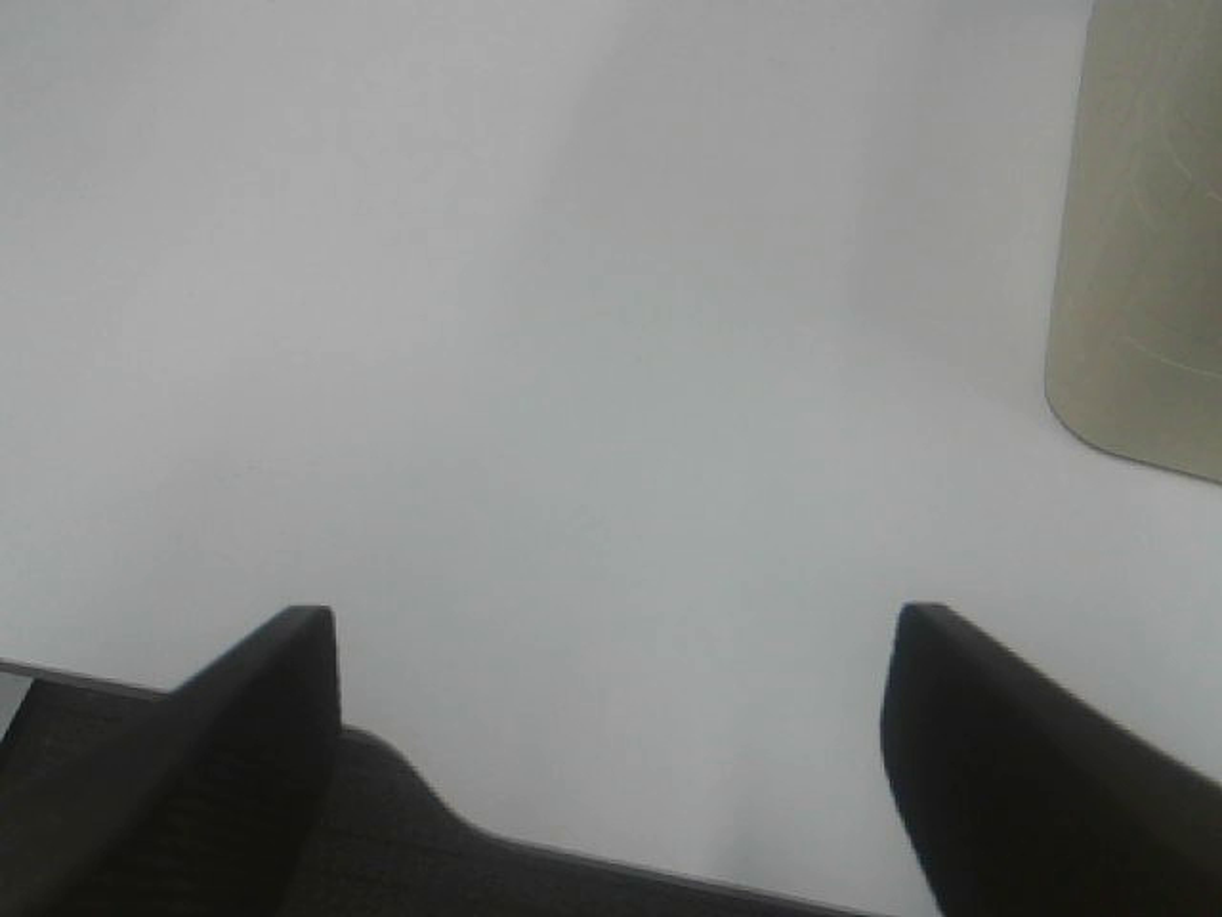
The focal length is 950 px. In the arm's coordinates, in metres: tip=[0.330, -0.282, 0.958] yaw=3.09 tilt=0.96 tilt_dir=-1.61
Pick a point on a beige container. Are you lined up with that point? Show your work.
Beige container: at (1148, 230)
Where the gripper would land if it went straight down: below the picture
Offset right in the picture ~ 0.178 m
Offset up in the picture ~ 0.187 m
Picture right, in the arm's axes = (cos(yaw), sin(yaw)) = (cos(3.09), sin(3.09)) = (-0.999, 0.052)
Picture up, in the arm's axes = (-sin(yaw), cos(yaw)) = (-0.052, -0.999)
Move = offset right * picture right + offset up * picture up = 0.178 * (-0.999, 0.052) + 0.187 * (-0.052, -0.999) = (-0.188, -0.178) m
Target = tip + move = (0.330, -0.282) + (-0.188, -0.178) = (0.142, -0.460) m
Distance to move = sqrt((-0.188)**2 + (-0.178)**2) = 0.259 m
Lined up (within 0.02 m)? 0.259 >= 0.02, so no
